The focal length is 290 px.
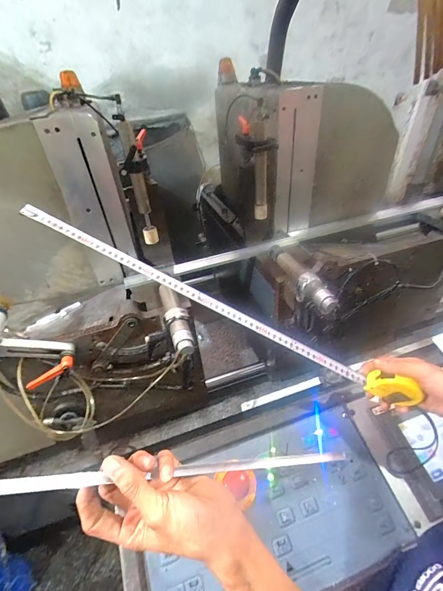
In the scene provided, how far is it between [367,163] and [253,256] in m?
0.568

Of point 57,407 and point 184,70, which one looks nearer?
point 57,407

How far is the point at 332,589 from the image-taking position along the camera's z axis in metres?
0.372

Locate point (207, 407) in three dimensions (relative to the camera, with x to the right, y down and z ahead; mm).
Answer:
(-50, 387, 1009)

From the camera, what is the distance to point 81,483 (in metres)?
0.250

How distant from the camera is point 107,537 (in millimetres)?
259

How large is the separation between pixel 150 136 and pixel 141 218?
3.469 feet

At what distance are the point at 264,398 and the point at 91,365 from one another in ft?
1.979

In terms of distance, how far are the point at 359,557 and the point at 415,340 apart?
985mm

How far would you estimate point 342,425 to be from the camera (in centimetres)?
48.7

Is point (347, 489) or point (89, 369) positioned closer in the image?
point (347, 489)

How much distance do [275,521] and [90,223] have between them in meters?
0.721

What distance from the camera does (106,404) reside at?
82.0cm

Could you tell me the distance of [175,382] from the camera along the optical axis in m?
0.814

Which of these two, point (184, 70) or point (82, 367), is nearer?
point (82, 367)

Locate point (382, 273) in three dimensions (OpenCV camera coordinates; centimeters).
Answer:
(45.4, -6.1, 82.0)

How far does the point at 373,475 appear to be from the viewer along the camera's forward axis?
44.2 centimetres

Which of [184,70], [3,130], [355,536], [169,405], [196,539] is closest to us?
[196,539]

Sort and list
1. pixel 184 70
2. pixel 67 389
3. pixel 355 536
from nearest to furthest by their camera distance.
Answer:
pixel 355 536
pixel 67 389
pixel 184 70

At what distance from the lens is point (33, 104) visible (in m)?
1.427

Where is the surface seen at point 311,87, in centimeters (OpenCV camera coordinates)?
(21.7, -50.0, 70.2)

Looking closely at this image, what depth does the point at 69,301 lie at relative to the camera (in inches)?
33.35

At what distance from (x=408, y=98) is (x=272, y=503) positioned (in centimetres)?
282.7
